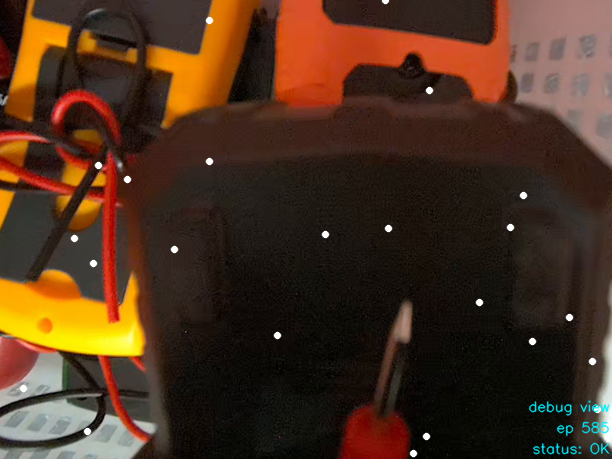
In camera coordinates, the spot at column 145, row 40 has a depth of 0.142 m.
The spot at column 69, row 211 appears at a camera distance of 0.143 m.
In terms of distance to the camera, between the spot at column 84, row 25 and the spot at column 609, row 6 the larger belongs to the spot at column 84, row 25.
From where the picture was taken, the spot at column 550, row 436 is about 0.067 m away.
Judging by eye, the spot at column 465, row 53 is 0.126 m from the camera.
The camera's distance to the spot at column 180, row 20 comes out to 0.142 m.
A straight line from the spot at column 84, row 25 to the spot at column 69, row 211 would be 0.056 m long.
